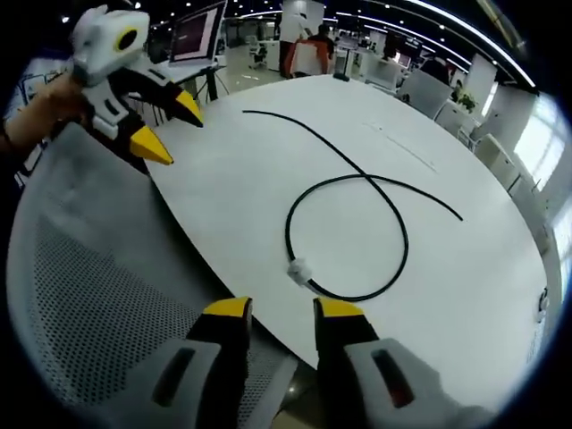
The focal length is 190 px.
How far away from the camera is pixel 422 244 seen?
28.6cm

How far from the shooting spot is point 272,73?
3.479 meters

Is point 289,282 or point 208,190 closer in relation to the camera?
point 289,282

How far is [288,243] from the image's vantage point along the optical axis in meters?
0.269

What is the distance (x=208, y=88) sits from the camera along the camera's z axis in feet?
2.007

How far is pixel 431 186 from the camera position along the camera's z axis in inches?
15.16

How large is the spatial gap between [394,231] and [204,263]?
0.319 meters

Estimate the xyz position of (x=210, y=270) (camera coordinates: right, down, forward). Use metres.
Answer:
(-0.108, 0.075, 0.244)

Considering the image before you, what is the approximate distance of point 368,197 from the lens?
33.7 cm

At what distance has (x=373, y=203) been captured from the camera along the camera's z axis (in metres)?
0.331

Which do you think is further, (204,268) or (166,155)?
(204,268)

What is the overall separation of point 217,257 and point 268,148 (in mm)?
261

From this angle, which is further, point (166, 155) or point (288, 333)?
point (288, 333)

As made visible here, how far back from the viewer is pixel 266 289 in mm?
234

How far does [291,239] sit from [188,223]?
0.169m

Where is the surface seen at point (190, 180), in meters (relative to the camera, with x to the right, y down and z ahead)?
(-0.189, -0.073, 0.332)

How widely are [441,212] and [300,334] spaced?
1.325 feet
